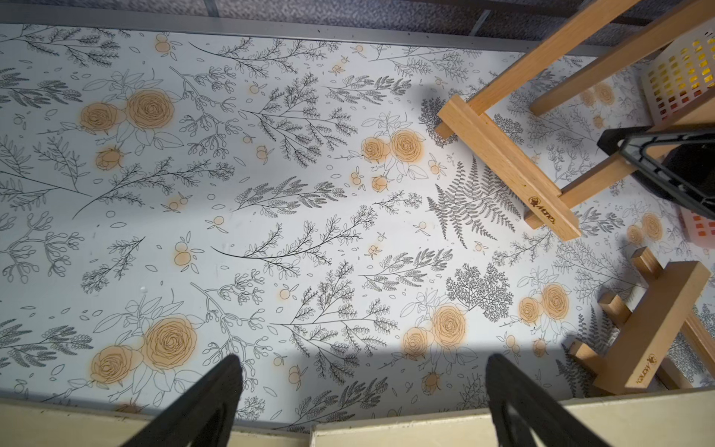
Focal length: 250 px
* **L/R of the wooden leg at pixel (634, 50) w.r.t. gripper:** right
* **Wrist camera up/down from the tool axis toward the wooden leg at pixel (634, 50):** up
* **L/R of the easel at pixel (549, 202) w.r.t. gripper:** right
